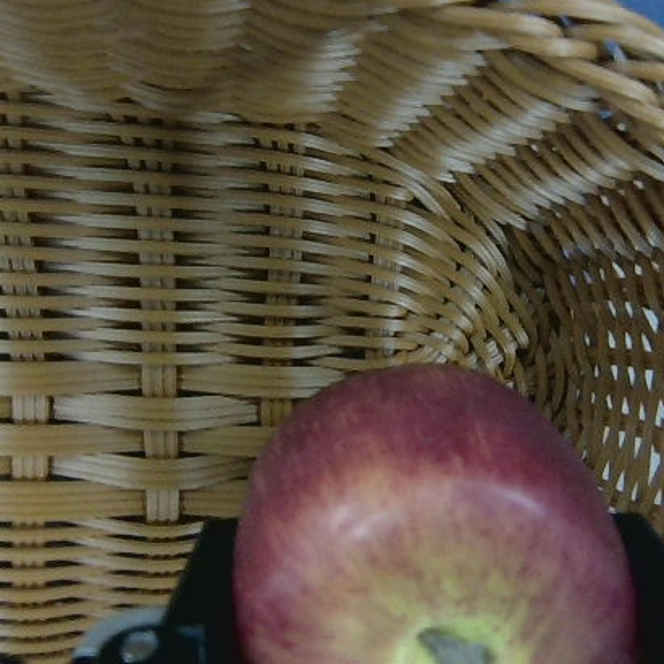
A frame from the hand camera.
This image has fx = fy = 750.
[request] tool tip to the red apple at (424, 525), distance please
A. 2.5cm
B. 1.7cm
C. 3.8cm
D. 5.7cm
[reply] C.
